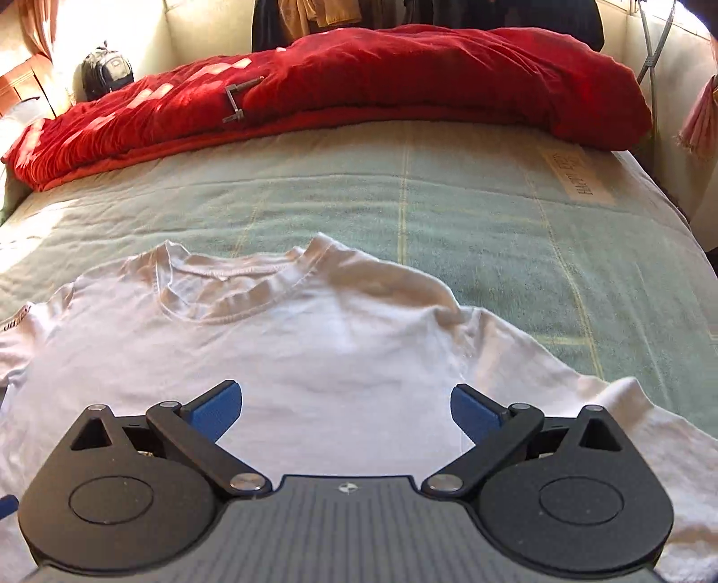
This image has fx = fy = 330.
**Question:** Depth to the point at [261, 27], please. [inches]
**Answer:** 44.1 in

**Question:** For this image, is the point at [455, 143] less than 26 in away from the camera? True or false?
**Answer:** True

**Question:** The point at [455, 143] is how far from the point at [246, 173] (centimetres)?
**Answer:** 29.4 cm

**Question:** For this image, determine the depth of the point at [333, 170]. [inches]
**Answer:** 15.1 in

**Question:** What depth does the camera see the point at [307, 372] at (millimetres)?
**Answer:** 211 mm

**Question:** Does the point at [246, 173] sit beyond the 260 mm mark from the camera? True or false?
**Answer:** True

